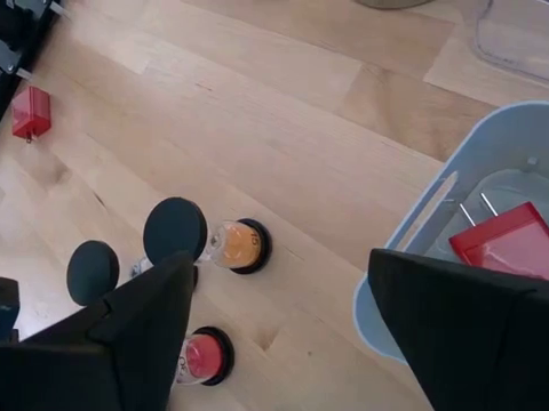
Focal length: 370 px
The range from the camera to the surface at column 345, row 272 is 0.27 m.
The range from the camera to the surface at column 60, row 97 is 0.48 m.
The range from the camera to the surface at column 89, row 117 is 0.44 m.
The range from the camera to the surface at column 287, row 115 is 0.32 m.
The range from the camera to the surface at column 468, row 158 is 0.20 m.
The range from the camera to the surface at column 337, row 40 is 0.31 m.
